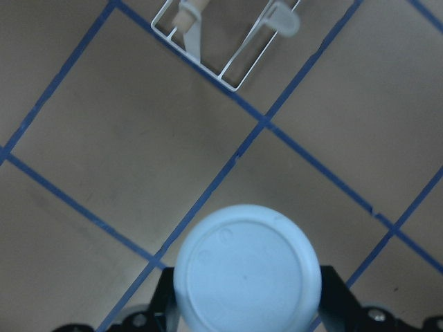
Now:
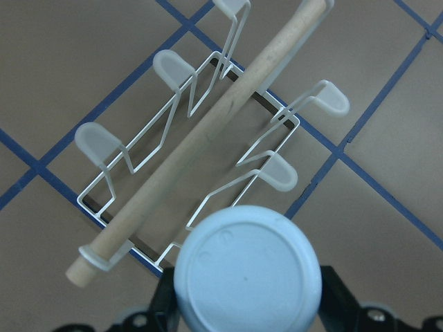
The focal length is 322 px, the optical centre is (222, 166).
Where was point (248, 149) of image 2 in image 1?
out of view
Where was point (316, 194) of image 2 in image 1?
[358, 13]
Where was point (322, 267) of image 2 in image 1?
on the gripper
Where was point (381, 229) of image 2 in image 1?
[417, 45]
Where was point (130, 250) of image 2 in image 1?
[198, 67]
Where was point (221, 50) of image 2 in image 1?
out of view
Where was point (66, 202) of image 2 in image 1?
[142, 30]
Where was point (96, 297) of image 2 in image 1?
[175, 106]
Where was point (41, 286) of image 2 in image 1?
[133, 98]
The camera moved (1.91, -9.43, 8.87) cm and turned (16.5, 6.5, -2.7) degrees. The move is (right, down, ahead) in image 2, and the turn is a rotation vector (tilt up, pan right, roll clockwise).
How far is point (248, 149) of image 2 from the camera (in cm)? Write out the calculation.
Same point in image 1: out of view, so can't triangulate
Depth by eye ≈ 37.6 cm
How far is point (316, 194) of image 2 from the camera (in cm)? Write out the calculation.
Same point in image 1: (358, 13)
Lens distortion: small
With the camera's turn undone = (358, 13) rotated by (-16.5, -6.5, 2.7) degrees = (312, 124)
Disparity in y = 124 - 194 = -70 px
Pixels from centre = 124 - 166 = -42 px
Depth = (focal length · move down - pixels from centre · move ahead) / disparity = (322 · (-9.43) - (-42) · 8.87) / (-70) = (-3036.46 - (-372.54)) / (-70) = -2663.92 / (-70) = 38.1 cm
